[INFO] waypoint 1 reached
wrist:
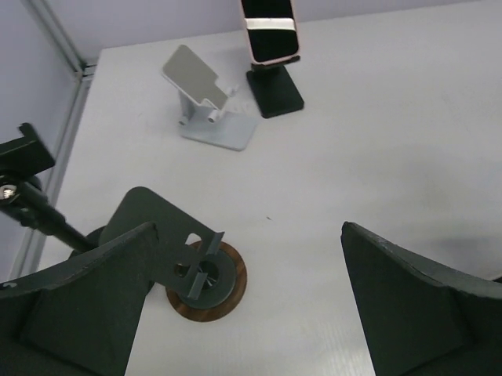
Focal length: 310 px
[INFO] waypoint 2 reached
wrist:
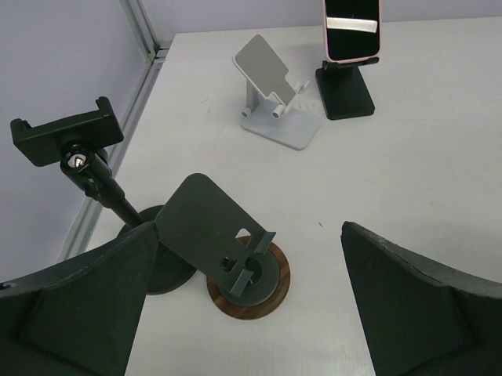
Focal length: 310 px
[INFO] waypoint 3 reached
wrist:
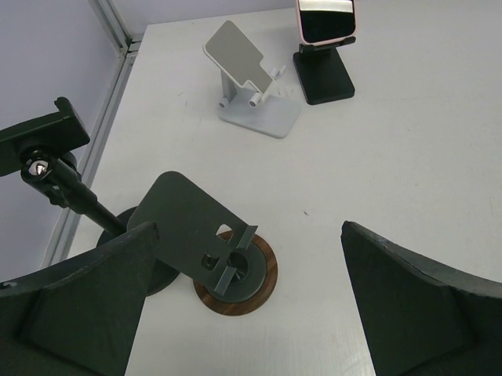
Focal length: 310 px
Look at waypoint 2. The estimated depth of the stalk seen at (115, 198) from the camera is 274 millimetres.
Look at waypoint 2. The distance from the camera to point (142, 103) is 564 millimetres.
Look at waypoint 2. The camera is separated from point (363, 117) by 451 millimetres.
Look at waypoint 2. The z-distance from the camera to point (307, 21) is 594 millimetres.
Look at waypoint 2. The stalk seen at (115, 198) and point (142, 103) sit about 346 millimetres from each other.
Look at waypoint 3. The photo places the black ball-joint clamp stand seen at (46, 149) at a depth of 235 millimetres.
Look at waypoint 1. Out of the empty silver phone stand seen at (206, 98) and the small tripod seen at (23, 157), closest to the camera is the small tripod.
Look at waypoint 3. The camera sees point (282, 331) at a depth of 302 millimetres.
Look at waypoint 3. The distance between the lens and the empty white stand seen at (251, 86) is 386 millimetres.
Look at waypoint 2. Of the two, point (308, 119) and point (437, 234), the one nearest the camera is point (437, 234).
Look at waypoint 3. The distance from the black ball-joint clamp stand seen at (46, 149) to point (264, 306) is 242 millimetres.
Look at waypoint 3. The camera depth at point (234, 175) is 402 millimetres.
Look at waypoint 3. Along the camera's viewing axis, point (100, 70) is 589 millimetres out.
